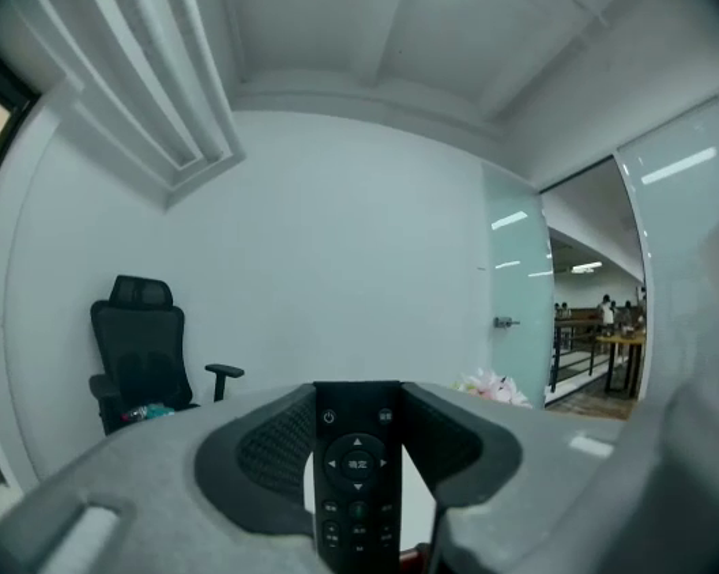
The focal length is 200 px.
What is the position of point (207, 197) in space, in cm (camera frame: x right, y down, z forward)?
(-98.1, -57.7, 109.0)

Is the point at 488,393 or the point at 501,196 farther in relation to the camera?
the point at 501,196

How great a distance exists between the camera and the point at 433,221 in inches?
54.22

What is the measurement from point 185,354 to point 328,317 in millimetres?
897

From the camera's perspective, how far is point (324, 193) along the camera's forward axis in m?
1.238

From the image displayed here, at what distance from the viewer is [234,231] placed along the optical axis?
1106mm

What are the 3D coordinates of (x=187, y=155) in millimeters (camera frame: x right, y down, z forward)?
(-1205, -921, 1035)

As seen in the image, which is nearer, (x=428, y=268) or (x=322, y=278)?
(x=322, y=278)

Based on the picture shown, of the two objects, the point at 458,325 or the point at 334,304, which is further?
the point at 458,325

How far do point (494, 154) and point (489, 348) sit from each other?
186.2 cm

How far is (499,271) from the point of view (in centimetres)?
145.1

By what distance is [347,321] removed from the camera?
3.875ft

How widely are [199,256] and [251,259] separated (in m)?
0.339

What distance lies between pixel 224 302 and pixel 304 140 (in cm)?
121.0

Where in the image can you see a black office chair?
(139, 352)

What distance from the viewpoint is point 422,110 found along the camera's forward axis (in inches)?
60.65

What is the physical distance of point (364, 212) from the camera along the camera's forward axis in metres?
1.276

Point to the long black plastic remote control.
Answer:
(357,516)

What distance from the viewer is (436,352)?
1.266 meters
